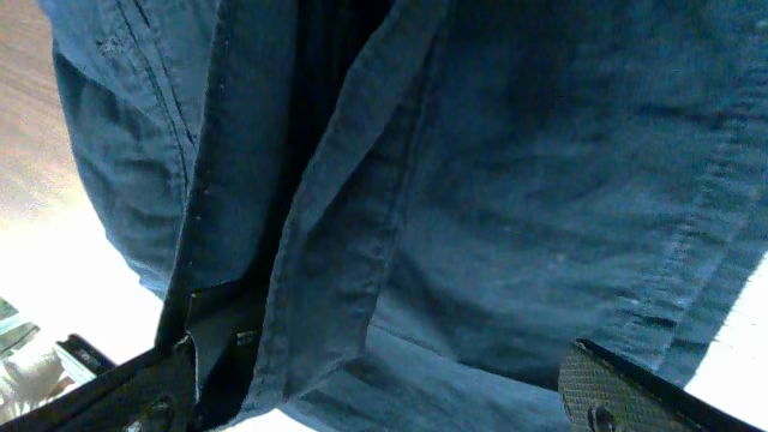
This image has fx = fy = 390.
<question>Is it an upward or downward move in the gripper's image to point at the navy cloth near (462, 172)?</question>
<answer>up</answer>
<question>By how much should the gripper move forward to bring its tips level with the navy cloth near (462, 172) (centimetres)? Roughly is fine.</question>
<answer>7cm</answer>
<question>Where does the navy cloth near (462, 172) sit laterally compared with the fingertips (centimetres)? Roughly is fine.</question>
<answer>right by 3cm</answer>
